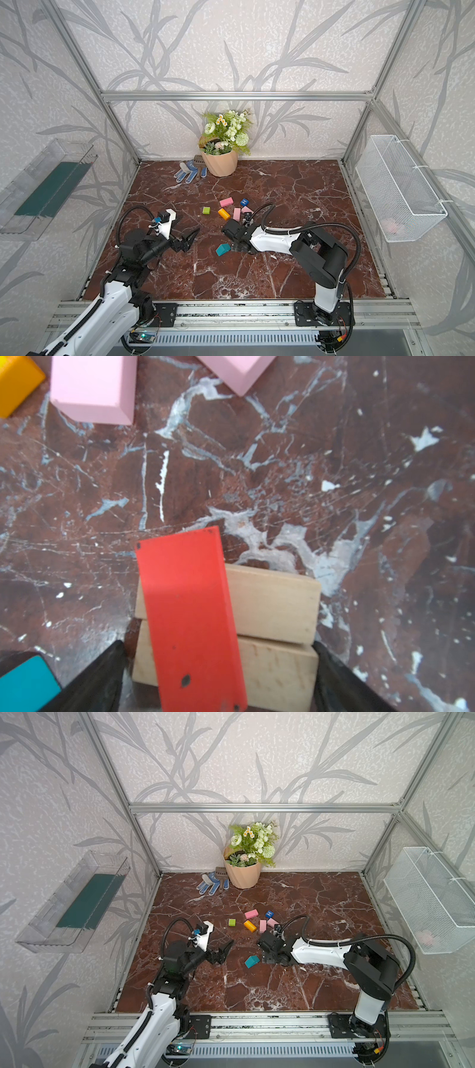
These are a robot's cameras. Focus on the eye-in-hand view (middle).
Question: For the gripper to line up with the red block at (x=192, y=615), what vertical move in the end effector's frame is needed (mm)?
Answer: up by 34

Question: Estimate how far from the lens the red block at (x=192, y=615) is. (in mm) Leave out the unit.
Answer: 68

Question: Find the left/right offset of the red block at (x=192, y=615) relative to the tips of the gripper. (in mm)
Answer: left by 6

